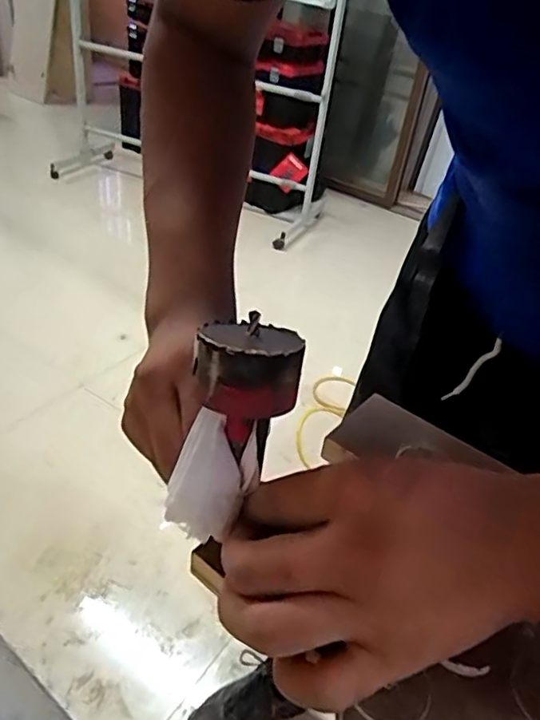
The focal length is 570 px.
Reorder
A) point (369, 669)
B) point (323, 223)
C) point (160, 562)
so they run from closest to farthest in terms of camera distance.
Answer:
point (369, 669) < point (160, 562) < point (323, 223)

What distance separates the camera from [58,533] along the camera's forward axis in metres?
1.294

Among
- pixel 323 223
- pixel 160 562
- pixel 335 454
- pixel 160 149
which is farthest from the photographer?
pixel 323 223

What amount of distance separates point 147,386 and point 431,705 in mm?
188

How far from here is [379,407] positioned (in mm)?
373

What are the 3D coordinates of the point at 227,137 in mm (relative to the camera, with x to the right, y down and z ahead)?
(-32, -165, 424)

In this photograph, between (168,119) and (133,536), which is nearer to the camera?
(168,119)

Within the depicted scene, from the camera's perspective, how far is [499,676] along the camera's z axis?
0.790 ft

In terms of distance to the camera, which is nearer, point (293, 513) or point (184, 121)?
point (293, 513)

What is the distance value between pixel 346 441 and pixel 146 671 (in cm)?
94.7

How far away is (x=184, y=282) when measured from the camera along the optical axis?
359 millimetres

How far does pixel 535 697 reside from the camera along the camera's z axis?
0.237 meters

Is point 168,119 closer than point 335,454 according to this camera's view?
No

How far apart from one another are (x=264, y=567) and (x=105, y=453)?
1.361 m

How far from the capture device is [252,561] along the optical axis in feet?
0.731

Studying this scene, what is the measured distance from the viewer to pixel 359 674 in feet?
0.687

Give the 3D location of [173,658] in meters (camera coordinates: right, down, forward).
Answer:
(-0.187, 0.579, 1.111)

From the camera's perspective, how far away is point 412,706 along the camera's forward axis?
0.741 feet

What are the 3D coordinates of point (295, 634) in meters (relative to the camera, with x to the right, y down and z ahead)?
(0.009, 0.100, 0.207)

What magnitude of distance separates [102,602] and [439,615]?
1.126 m

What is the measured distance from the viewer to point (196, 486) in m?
0.257

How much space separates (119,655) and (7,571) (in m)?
0.294

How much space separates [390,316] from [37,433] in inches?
48.32
